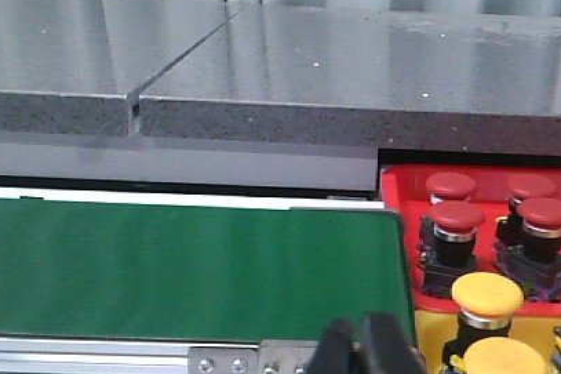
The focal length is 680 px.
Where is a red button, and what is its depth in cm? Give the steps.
Location: (459, 217)
Edges: (430, 216), (483, 216)
Size in pixels = 483 - 430 = 53 px
Real size ~ 3.5 cm
Distance = focal length * real size / size in pixels = 680 * 3.5 / 53 = 44.9 cm
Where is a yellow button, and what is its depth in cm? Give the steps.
Location: (502, 366)
Edges: (465, 367), (546, 367)
Size in pixels = 546 - 465 = 81 px
Real size ~ 3.7 cm
Distance = focal length * real size / size in pixels = 680 * 3.7 / 81 = 31.1 cm
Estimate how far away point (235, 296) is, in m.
0.362
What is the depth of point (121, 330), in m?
0.330
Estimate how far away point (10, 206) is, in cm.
45.1
